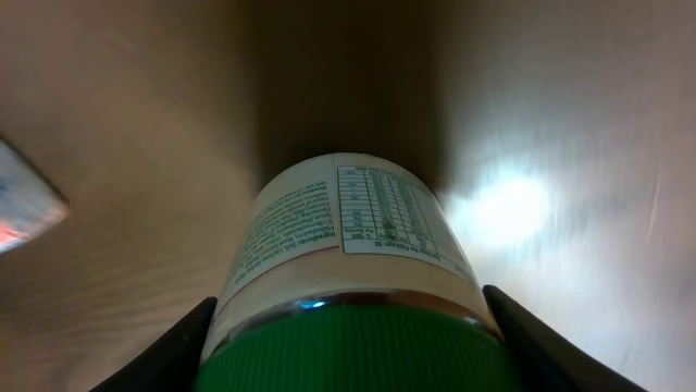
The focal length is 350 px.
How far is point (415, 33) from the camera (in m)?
0.093
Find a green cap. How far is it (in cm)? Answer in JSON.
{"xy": [356, 347], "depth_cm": 5.2}
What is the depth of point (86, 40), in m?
0.109
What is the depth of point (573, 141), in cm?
10.2
